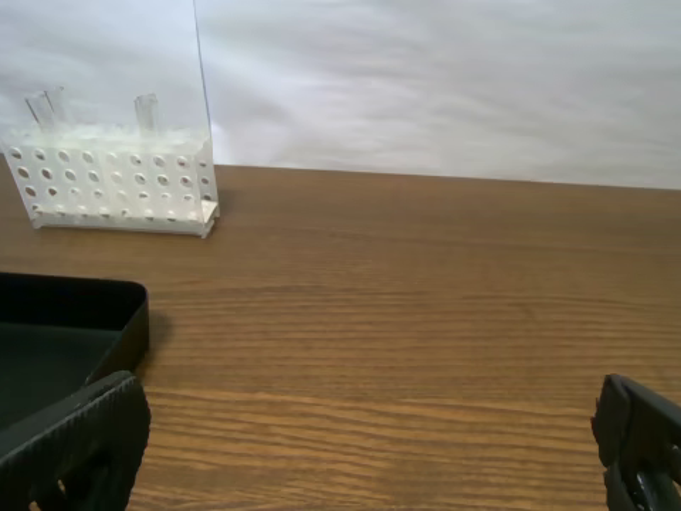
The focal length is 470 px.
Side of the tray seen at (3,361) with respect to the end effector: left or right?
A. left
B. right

A

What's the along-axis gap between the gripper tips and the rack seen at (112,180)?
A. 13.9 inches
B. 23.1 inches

A

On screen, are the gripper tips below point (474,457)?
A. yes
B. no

B

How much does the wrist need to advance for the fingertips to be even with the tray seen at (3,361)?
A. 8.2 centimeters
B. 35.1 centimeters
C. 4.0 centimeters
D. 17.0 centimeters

D

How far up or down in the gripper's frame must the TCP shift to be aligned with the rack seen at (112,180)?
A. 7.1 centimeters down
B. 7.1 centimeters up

A

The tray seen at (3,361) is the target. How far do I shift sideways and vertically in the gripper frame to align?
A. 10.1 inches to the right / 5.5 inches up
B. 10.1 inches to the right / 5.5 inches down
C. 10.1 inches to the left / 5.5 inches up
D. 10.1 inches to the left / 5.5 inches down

D

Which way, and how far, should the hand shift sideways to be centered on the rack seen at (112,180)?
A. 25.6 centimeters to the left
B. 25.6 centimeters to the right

A

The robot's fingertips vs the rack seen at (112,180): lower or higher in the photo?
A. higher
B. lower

B

